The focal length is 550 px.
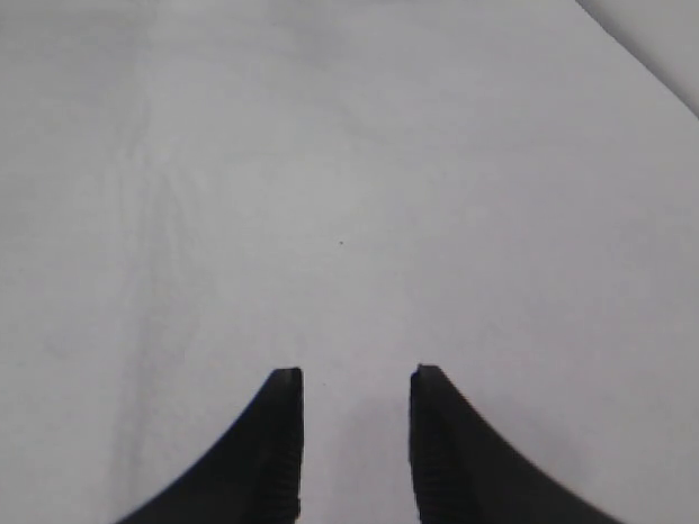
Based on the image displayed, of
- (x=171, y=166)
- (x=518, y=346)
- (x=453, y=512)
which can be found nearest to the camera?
(x=453, y=512)

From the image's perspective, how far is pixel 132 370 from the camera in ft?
0.790

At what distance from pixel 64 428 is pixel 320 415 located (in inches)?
3.94

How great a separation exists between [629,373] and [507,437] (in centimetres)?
7.7

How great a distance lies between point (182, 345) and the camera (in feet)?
0.824

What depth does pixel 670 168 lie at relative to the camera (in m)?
0.385

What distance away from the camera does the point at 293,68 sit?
415 mm

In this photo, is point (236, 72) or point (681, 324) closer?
point (681, 324)

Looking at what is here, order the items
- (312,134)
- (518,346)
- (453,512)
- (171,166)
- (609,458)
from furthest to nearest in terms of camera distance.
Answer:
(312,134), (171,166), (518,346), (609,458), (453,512)

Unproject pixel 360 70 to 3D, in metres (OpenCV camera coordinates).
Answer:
(0.009, -0.149, 0.424)

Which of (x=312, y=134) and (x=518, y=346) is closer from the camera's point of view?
(x=518, y=346)

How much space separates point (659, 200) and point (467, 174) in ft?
0.415

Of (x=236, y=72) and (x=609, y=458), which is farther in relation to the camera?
(x=236, y=72)

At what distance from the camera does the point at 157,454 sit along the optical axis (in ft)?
0.721

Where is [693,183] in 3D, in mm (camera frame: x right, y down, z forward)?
(235, -54, 376)

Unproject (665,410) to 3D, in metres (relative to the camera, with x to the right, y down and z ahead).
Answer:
(0.146, 0.069, 0.259)

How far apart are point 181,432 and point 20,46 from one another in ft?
1.060

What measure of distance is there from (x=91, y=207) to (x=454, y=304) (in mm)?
199

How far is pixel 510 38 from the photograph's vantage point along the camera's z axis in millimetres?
487

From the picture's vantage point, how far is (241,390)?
240mm

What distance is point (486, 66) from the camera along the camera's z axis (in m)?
0.449

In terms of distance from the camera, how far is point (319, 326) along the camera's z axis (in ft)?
0.872

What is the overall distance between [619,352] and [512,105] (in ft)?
0.705
